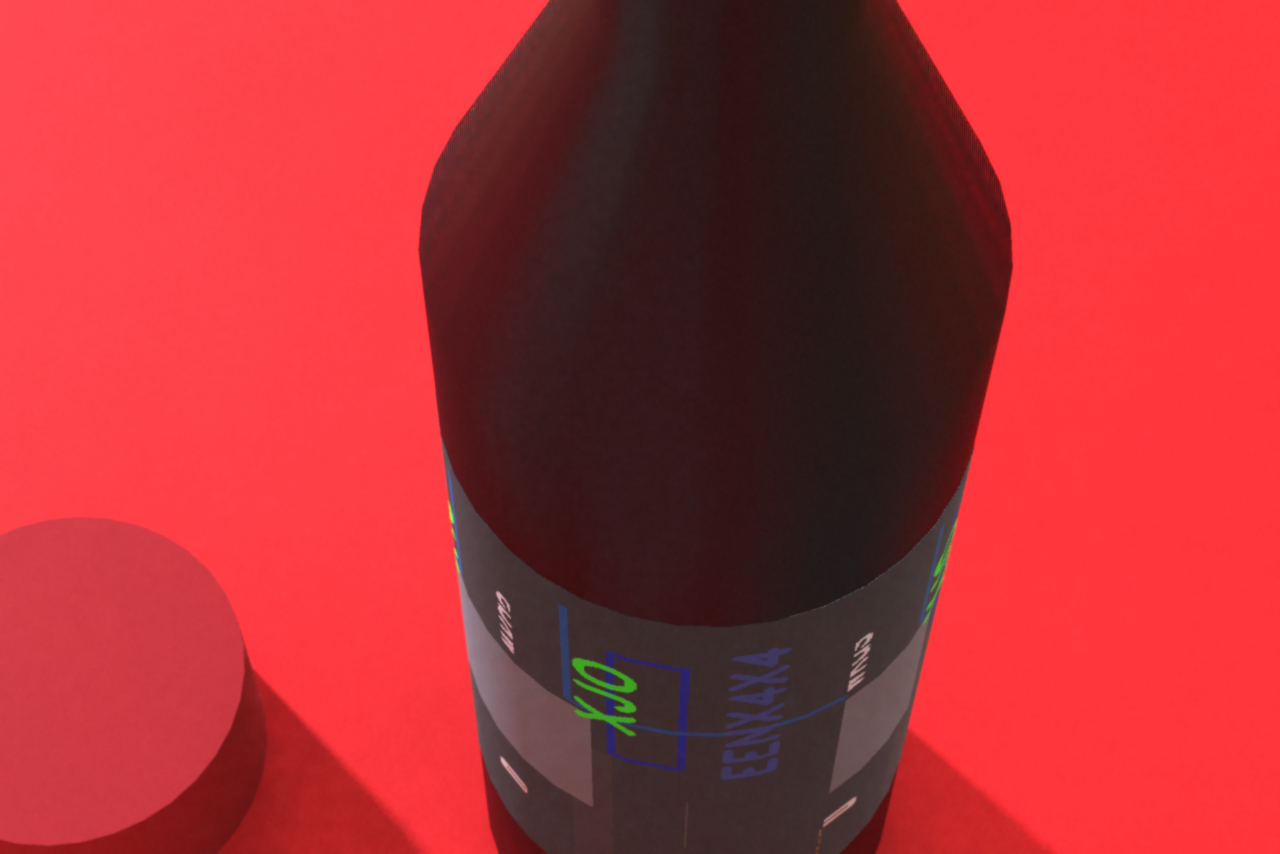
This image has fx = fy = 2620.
The distance from the camera to pixel column 881, row 817 is 46.5 cm.
The offset in depth of pixel column 244, row 309 relative to pixel column 482, row 535 is 18.9 cm.
The range from the camera to pixel column 122, row 744 is 46.4 cm.
Taking depth into account, pixel column 881, row 817 and pixel column 482, row 535 are 13.5 cm apart.
